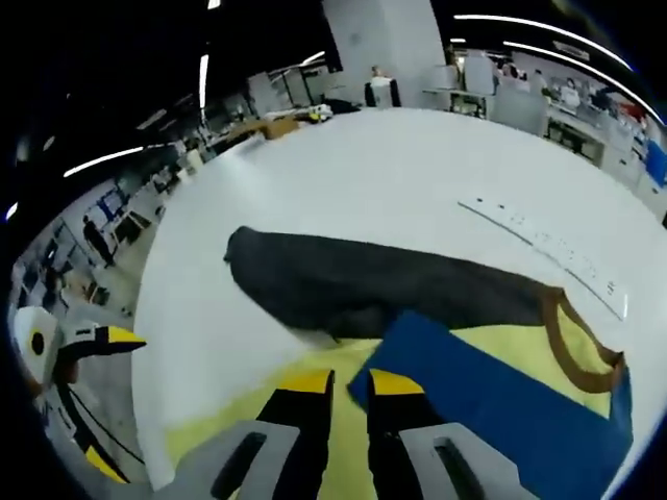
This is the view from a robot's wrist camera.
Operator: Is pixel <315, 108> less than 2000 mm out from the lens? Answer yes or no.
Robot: Yes.
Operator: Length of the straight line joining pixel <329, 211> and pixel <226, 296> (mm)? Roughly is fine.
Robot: 190
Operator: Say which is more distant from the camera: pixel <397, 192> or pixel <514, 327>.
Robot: pixel <397, 192>
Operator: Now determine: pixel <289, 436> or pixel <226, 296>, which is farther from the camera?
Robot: pixel <226, 296>
